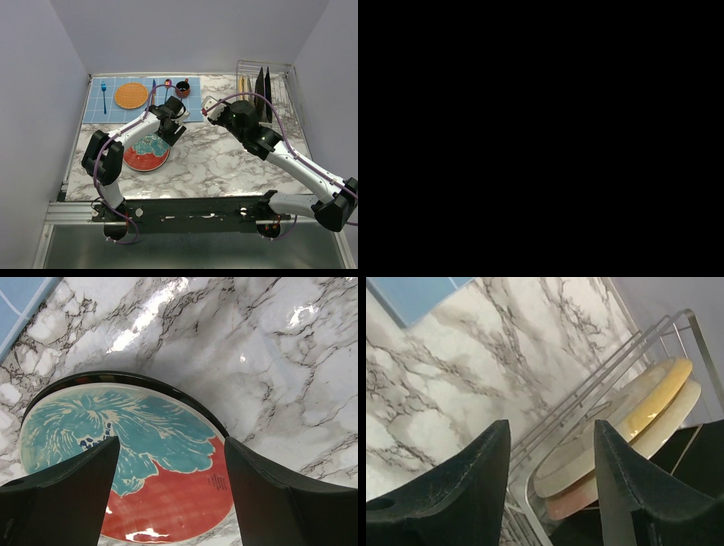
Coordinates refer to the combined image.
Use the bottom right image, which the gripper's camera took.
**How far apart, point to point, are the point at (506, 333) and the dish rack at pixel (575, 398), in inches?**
Roughly 5.2 in in a straight line.

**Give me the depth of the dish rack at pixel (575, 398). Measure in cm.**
I'd say 53.9 cm.

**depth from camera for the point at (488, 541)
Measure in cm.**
It's 11.2 cm away.

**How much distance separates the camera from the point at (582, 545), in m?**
I'd say 0.396 m.

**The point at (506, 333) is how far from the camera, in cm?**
47.2 cm from the camera.

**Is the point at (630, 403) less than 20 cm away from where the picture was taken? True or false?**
false

